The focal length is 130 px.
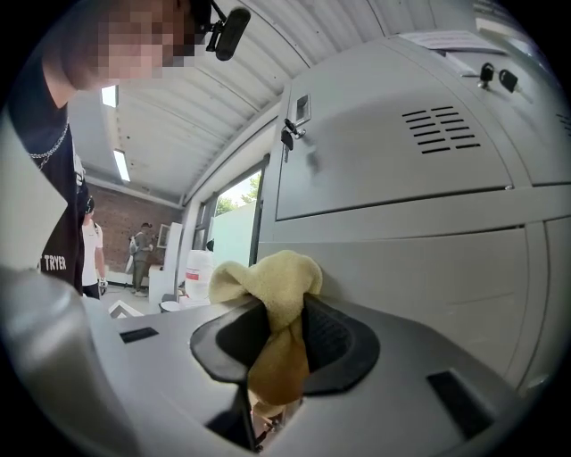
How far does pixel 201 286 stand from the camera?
110.3cm

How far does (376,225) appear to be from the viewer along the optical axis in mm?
100

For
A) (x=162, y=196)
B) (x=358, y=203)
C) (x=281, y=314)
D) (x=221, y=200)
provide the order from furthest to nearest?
(x=162, y=196) > (x=221, y=200) > (x=358, y=203) > (x=281, y=314)

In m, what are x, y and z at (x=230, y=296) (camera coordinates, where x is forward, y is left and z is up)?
(0.100, 0.047, -0.059)

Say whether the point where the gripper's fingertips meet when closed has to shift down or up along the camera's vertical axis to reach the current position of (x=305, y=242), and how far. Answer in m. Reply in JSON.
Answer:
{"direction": "up", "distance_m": 0.037}

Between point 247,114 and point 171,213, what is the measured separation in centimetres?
369.1

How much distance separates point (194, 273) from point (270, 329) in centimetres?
137.6

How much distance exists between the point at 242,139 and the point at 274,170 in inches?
67.37

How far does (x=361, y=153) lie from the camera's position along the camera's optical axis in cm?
12.1

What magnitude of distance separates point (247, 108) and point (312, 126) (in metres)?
1.693

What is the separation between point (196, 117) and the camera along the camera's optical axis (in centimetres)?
124.3

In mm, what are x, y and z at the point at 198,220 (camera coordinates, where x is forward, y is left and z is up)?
(3164, 2315, 144)

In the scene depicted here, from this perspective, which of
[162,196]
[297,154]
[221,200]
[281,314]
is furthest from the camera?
[162,196]

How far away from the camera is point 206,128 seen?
4.748ft

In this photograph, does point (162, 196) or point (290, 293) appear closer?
point (290, 293)

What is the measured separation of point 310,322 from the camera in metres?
0.082

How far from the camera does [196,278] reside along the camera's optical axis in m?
1.092

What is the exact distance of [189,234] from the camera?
2976 mm

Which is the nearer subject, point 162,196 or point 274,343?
point 274,343

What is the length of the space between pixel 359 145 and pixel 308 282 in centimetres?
15.0

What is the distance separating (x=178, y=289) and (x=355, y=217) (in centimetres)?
368.7

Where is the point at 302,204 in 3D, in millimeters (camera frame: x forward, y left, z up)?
(159, -18, 26)

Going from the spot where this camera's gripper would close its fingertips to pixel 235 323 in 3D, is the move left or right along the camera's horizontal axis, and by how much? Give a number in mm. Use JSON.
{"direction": "left", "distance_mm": 20}

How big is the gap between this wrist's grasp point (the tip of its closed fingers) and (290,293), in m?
0.019

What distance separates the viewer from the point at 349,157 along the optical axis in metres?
0.130

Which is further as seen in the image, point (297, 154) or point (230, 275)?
point (297, 154)

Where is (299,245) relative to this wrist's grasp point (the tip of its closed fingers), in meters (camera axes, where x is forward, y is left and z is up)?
(0.031, -0.020, 0.034)
